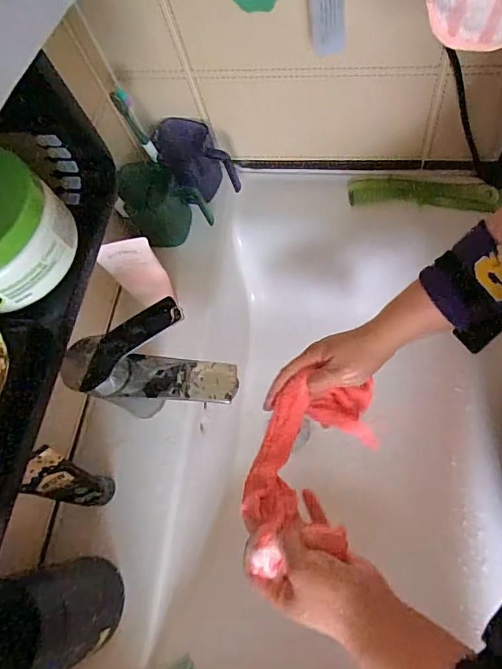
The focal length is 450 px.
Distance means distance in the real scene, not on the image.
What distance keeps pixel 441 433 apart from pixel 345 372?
0.257 metres

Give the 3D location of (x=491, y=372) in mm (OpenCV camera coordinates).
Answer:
(279, 43, 498)

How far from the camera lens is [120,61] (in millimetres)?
523

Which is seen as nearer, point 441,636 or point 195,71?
point 441,636

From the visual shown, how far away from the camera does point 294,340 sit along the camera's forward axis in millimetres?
698

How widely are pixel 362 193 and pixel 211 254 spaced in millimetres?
237

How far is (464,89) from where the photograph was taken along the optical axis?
47.7 cm

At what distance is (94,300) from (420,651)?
457mm

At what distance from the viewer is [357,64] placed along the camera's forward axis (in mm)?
469

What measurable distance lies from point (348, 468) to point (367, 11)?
0.571 metres

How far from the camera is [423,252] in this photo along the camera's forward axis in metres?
0.620

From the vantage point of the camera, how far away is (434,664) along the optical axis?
322 millimetres

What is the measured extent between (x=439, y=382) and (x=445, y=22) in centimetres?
48.4

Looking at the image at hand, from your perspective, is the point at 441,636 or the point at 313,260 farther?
the point at 313,260

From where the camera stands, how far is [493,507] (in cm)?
47.4

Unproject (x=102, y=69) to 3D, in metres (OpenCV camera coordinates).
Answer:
(-0.176, -0.318, 0.523)

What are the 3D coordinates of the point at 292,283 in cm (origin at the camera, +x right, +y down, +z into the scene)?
(6.5, -8.0, 67.2)

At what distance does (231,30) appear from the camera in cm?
46.8

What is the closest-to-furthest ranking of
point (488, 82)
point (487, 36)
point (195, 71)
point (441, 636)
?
1. point (487, 36)
2. point (441, 636)
3. point (488, 82)
4. point (195, 71)

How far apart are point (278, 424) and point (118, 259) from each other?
0.245 metres

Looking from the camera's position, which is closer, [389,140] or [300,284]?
[389,140]

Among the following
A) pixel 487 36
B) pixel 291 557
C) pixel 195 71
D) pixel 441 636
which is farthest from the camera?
pixel 195 71

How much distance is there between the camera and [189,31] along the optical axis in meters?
0.475
